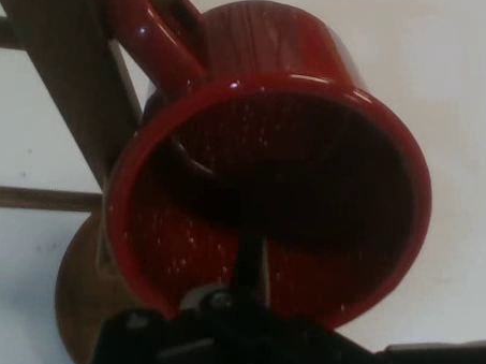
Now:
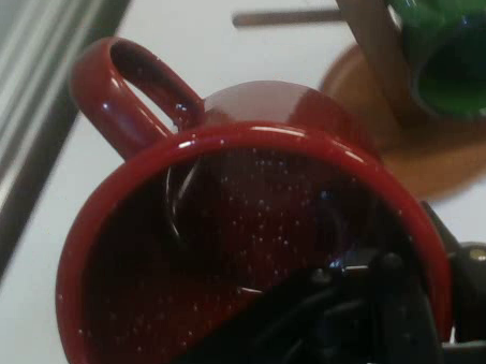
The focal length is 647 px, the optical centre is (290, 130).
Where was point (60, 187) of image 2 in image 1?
out of view
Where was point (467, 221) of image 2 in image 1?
out of view
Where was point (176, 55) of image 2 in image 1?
out of view
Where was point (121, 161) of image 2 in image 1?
out of view
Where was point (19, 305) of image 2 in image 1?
out of view
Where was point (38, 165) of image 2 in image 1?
out of view
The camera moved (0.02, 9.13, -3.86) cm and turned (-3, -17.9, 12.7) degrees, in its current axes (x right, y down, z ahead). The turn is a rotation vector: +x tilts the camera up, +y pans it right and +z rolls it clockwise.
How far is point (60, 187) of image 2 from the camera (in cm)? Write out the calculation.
In image 1: out of view, so can't triangulate
Estimated depth ≈ 57.0 cm
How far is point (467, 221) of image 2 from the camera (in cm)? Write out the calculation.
In image 1: out of view, so can't triangulate
Estimated depth ≈ 42.9 cm
